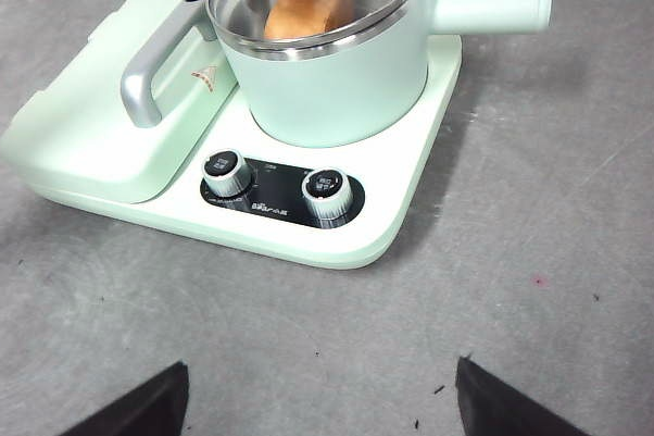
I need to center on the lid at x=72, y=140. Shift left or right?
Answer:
left
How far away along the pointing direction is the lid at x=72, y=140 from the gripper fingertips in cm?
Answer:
30.5
